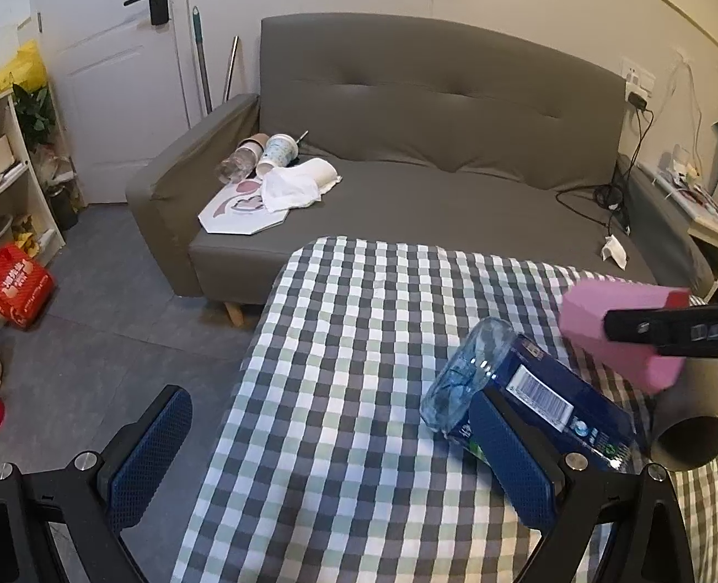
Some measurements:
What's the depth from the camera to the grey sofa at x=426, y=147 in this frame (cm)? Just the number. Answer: 90.8
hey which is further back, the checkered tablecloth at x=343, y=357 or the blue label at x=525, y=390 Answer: checkered tablecloth
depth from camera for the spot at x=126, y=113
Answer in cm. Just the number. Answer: 101.6
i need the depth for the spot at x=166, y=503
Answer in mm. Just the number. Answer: 531
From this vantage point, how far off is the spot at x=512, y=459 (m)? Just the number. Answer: 0.079
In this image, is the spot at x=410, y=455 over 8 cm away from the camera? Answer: Yes.
